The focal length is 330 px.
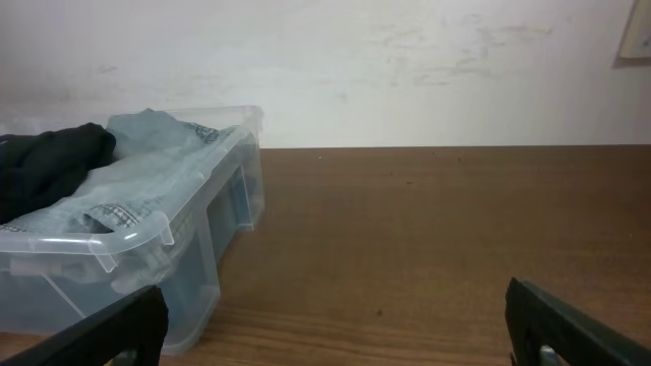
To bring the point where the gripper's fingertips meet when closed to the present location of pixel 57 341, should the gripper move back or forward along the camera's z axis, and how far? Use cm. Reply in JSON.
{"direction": "back", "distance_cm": 3.1}

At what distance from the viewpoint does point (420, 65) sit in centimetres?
54.1

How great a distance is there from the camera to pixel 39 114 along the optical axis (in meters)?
0.716

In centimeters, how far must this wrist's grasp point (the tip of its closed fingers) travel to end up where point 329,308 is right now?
22.4

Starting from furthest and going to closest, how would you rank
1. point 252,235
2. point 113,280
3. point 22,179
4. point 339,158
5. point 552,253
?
1. point 339,158
2. point 252,235
3. point 552,253
4. point 22,179
5. point 113,280

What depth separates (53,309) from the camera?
27.2 cm

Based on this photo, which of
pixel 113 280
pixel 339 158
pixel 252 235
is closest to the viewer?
pixel 113 280

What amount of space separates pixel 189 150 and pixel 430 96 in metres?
0.401

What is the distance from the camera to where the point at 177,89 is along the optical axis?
2.079ft

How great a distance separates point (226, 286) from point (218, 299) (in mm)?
17

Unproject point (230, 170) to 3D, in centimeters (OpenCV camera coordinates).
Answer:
(-9.2, -1.2, 33.0)

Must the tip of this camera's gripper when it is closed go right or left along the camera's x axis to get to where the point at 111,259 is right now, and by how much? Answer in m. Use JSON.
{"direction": "left", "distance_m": 0.129}

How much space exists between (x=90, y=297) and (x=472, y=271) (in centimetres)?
33.1

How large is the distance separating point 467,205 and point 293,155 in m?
0.318

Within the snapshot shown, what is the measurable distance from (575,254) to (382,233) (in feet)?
0.647

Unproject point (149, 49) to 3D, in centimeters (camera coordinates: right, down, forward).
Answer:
(-32.0, -24.5, 60.5)

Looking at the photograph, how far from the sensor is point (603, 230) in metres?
0.366

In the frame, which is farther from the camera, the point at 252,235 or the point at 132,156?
the point at 252,235

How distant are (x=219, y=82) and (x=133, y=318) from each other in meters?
0.593

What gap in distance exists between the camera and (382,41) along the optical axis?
1.750 feet

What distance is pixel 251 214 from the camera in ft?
1.383

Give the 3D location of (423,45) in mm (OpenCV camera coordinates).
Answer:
(162, -219, 525)

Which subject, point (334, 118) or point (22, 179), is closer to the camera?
point (22, 179)

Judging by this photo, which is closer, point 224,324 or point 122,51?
point 224,324

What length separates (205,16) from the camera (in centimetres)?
56.1

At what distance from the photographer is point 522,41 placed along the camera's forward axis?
0.499 meters

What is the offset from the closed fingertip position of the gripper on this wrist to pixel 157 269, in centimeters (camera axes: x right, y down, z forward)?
(-11.4, 2.6, 13.2)
